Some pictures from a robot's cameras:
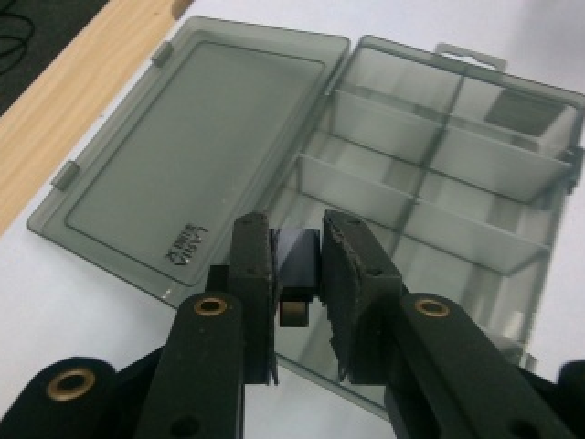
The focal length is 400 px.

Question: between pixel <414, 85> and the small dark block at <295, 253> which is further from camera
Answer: pixel <414, 85>

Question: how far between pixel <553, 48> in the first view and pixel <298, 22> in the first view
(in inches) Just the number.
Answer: 7.3

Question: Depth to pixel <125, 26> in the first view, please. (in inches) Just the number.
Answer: 13.6

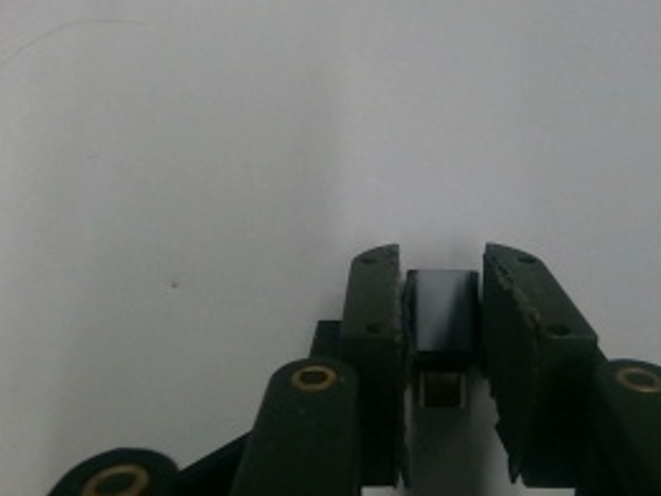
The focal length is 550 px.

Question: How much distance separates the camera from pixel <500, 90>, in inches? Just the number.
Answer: 5.0

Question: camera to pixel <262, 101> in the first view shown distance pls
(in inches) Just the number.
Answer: 10.8

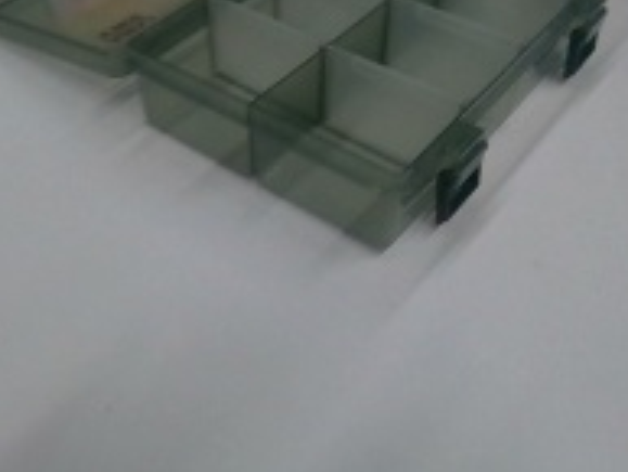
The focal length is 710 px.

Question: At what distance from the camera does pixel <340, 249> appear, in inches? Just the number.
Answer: 10.7

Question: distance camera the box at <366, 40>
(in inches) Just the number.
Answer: 12.3

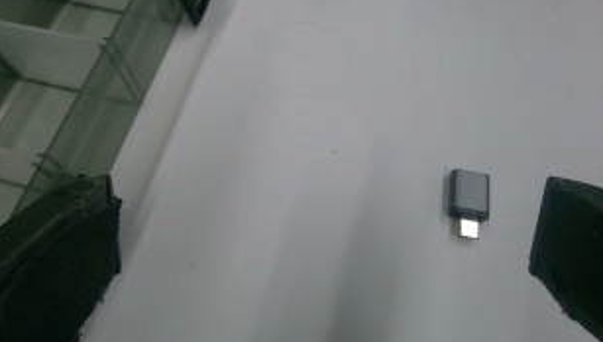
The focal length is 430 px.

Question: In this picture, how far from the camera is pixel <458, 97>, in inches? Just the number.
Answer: 7.6

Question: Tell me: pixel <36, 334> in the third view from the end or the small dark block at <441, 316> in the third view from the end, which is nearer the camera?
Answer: small dark block at <441, 316> in the third view from the end

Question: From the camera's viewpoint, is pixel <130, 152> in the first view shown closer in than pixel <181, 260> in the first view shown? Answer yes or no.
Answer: no

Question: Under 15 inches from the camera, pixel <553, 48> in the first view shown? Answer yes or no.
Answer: yes

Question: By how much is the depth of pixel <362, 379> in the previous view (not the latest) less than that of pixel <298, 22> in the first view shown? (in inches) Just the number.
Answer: 3.0

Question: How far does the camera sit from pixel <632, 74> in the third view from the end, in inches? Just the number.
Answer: 4.9

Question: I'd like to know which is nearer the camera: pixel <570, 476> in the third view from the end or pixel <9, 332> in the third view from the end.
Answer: pixel <570, 476> in the third view from the end

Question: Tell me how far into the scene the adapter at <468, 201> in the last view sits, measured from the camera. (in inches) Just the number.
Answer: 6.6

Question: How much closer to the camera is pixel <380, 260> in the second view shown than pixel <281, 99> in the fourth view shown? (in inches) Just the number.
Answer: 3.9

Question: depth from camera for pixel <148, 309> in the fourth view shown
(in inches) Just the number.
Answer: 6.2

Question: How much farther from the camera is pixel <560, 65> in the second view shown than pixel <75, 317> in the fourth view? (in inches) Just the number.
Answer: 2.2

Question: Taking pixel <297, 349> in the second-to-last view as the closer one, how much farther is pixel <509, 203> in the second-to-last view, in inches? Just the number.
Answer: 2.0

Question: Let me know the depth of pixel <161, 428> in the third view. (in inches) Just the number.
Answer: 8.7

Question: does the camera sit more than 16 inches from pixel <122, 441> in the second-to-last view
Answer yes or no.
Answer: no

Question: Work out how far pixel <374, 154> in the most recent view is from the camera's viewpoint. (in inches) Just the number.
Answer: 7.2

